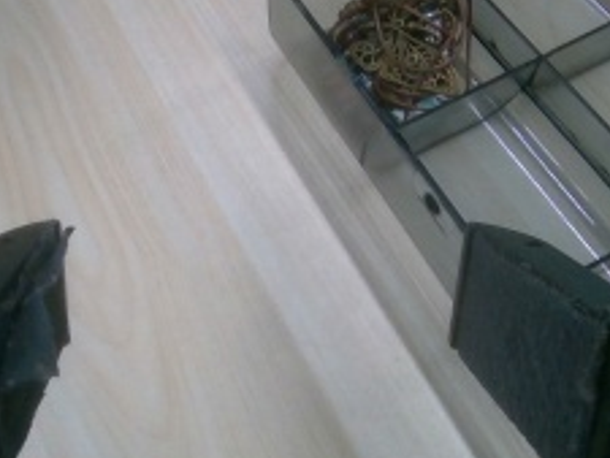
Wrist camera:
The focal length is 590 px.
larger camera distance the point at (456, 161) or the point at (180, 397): The point at (456, 161).
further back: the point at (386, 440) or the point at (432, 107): The point at (432, 107).
